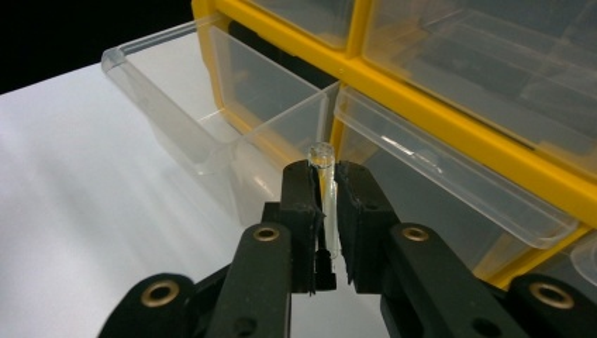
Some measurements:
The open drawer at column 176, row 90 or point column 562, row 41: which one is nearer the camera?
Point column 562, row 41.
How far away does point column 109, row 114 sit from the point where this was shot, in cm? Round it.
30 cm.
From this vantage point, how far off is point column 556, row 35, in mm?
98 mm.
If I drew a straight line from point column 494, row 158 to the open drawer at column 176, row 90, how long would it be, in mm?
211 mm.
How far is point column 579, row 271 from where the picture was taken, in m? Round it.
0.12 m.
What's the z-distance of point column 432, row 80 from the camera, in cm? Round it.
13 cm.
